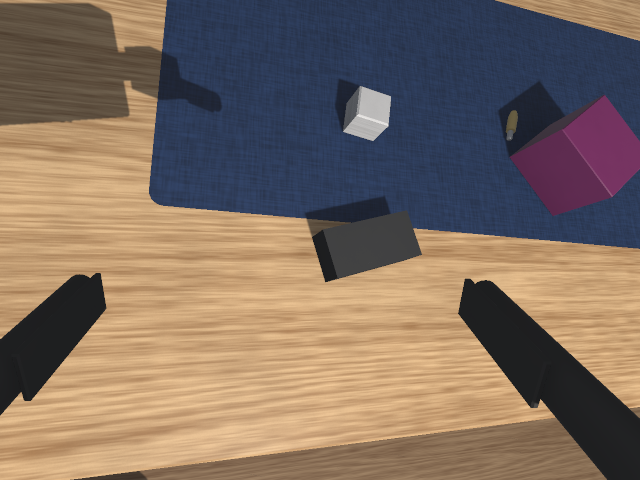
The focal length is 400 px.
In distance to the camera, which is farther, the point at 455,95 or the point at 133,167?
the point at 455,95

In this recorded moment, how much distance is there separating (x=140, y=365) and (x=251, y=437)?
0.311ft

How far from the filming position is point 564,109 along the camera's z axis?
0.488 metres

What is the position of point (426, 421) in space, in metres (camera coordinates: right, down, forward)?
(0.086, 0.149, 0.334)

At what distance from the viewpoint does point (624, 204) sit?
484 mm

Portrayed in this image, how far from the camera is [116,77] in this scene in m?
0.307

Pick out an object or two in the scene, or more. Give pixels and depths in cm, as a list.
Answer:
- cube [367, 113]: 34.8 cm
- box [581, 157]: 38.6 cm
- plug [511, 125]: 43.9 cm
- block [365, 245]: 32.3 cm

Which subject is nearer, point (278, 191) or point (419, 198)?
point (278, 191)

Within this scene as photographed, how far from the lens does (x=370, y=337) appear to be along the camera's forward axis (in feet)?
1.095

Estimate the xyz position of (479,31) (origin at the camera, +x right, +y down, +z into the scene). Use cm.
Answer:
(17.9, -23.7, 47.0)

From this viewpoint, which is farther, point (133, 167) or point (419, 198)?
point (419, 198)

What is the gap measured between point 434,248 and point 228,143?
8.22 inches

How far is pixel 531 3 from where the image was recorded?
0.516 metres

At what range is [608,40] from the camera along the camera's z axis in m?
0.552

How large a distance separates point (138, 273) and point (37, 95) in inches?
6.17

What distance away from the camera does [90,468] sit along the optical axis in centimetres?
24.2

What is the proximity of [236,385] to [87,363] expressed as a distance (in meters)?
0.103

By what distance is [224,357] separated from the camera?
0.944 ft
